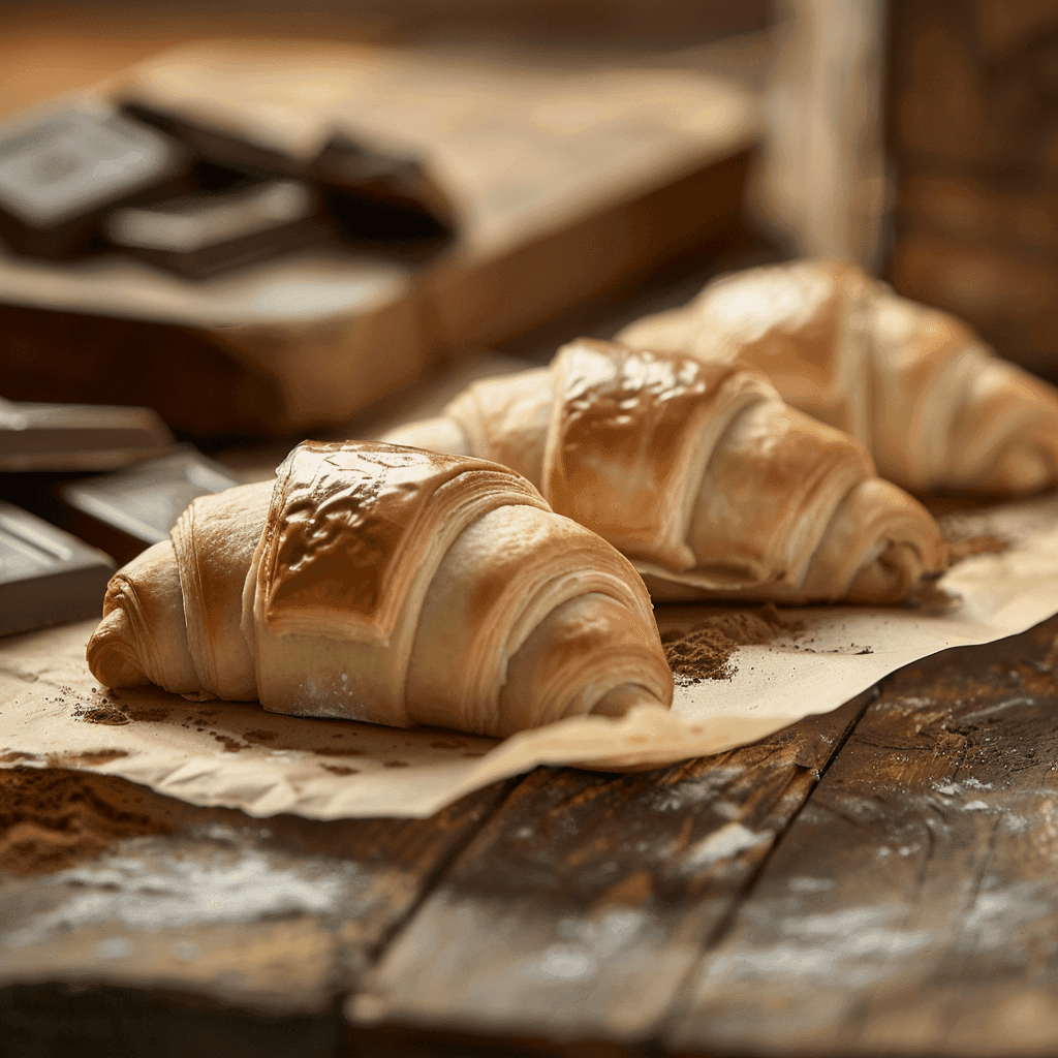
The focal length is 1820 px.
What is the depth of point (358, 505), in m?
0.354
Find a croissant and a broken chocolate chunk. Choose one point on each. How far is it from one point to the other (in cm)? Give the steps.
Croissant: at (384, 599), depth ≈ 34.6 cm
Broken chocolate chunk: at (218, 226), depth ≈ 56.6 cm
Difference across the image ≈ 12.7 cm
Depth difference = 56.6 - 34.6 = 22.0 cm
Distance = √(difference across the image² + depth difference²) = √(12.7² + 22.0²) = 25.4 cm
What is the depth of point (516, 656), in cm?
35.4
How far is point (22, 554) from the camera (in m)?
0.412
